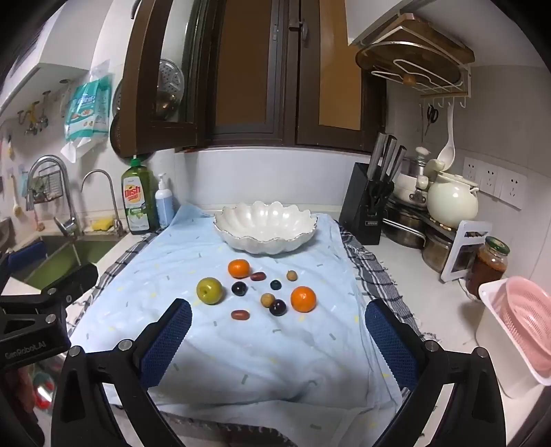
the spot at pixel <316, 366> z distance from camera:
245 mm
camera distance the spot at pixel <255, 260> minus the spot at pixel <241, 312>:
168 mm
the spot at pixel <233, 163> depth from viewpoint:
650 mm
